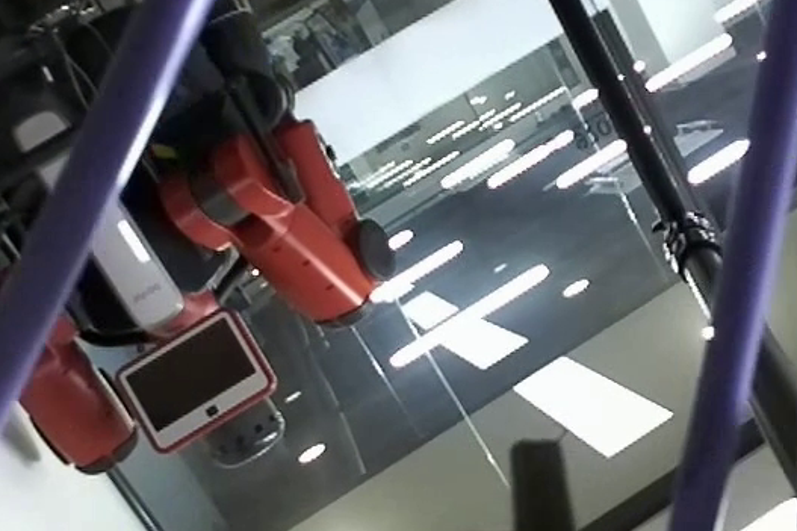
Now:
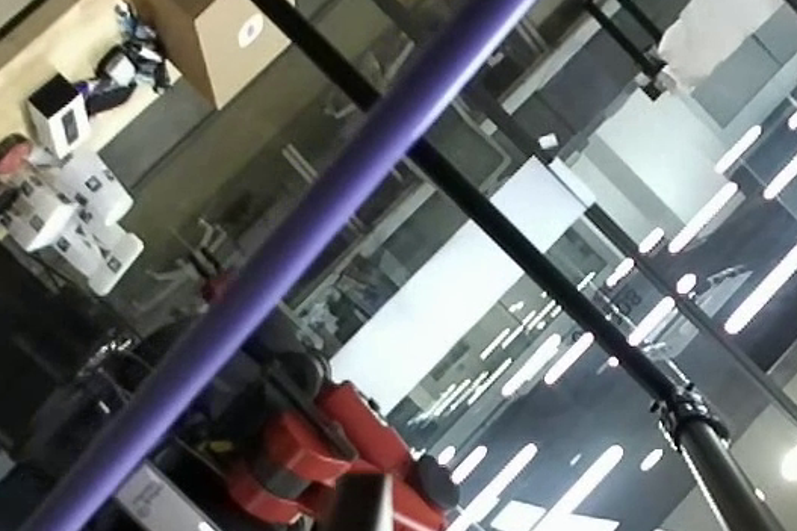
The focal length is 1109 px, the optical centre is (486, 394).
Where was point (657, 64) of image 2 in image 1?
out of view
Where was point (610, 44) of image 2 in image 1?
out of view
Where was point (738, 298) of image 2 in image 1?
[703, 153]
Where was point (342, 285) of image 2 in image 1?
[314, 23]
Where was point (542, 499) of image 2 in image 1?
[456, 298]
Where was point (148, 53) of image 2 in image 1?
out of view
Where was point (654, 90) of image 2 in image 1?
out of view
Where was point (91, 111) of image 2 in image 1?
out of view
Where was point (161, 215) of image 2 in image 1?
out of view
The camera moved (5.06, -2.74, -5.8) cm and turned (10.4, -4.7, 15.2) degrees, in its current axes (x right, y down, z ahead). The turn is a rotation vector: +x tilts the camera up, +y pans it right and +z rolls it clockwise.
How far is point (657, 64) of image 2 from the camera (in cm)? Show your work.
Match in image 1: out of view, so can't triangulate
Depth by eye ≈ 396.0 cm
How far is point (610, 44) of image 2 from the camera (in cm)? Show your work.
Match in image 1: out of view, so can't triangulate
Depth by eye ≈ 417.9 cm
